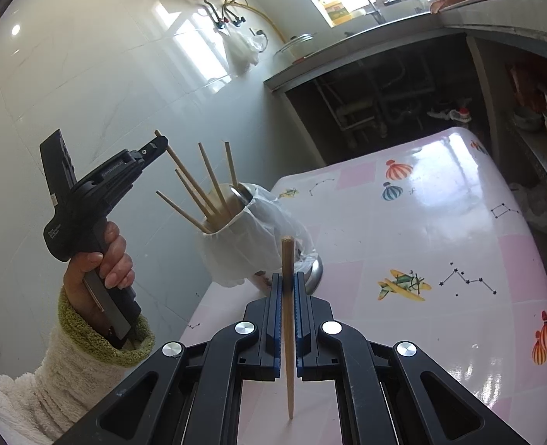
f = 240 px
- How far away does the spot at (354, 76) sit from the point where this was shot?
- Close to 1200 millimetres.
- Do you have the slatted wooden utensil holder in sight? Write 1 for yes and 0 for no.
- 0
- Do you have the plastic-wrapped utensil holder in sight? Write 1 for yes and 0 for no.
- 1
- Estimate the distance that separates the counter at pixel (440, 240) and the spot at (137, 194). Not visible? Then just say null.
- That's roughly 745 millimetres.
